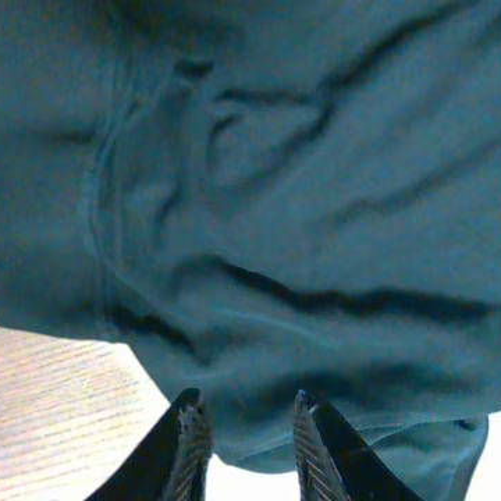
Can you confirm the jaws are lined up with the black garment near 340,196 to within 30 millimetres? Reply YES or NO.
NO.

